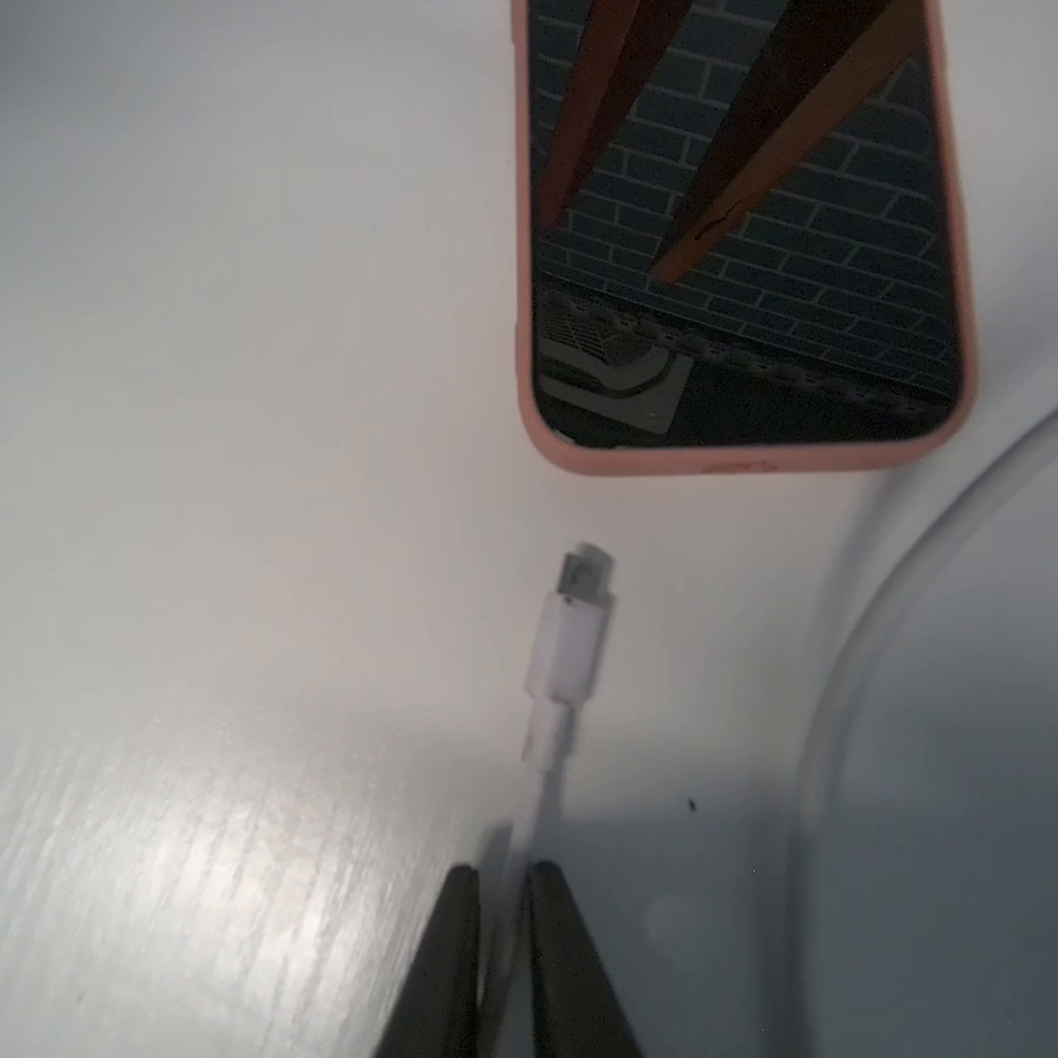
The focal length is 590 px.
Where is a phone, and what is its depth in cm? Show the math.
Position in the image: (748, 328)
Endpoints: (518, 237), (961, 233)
Size in the image = √((961 − 518)² + (237 − 233)²) = 443 px
True size ≈ 7.8 cm
Depth = focal length × true size ÷ size in the image = 590 × 7.8 ÷ 443 = 10.4 cm
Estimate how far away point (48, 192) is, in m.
0.125
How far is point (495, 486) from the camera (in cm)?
11.0
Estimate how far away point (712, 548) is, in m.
0.105
